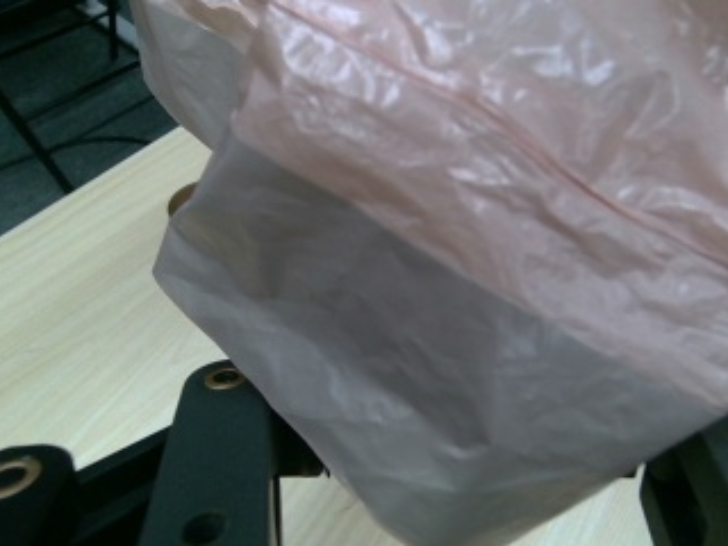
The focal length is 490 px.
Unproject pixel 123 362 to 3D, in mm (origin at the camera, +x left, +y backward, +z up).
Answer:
(141, -300, -53)

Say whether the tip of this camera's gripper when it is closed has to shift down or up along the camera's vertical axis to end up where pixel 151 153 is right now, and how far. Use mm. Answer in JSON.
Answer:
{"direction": "up", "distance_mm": 103}

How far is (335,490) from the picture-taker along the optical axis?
0.841 feet

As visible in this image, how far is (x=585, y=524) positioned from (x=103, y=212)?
37.1cm

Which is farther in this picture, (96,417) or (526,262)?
(96,417)

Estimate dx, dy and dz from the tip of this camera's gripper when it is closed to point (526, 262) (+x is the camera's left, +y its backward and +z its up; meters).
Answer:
(-0.001, 0.055, 0.008)

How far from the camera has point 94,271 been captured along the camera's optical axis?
0.34m

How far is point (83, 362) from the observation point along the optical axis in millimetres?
300

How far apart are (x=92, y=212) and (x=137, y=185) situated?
1.49 inches

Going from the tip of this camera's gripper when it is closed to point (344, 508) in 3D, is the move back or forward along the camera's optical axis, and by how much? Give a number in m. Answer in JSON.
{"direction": "forward", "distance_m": 0.140}

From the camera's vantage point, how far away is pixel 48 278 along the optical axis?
336 mm

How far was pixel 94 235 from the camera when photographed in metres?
0.36

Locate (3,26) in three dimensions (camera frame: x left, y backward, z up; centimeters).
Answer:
(68.5, -98.0, 47.1)

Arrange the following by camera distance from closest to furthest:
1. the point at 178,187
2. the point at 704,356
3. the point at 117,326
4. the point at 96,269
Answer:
the point at 704,356, the point at 117,326, the point at 96,269, the point at 178,187

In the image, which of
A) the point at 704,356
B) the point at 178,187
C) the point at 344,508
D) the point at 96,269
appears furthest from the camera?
the point at 178,187

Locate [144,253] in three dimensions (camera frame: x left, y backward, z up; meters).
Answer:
(0.150, -0.348, 0.013)

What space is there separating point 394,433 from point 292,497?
0.21 m

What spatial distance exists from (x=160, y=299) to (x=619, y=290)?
12.39 inches

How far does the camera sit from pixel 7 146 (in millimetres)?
1343

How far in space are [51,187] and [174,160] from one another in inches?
41.74

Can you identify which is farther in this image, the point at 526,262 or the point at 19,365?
the point at 19,365

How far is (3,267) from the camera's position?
1.122ft

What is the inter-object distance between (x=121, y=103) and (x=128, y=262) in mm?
1313

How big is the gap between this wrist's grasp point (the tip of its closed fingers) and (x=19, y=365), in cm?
29.2

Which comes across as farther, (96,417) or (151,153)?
(151,153)

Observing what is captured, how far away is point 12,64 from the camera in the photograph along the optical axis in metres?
1.53

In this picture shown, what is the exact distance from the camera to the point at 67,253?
34.8 cm
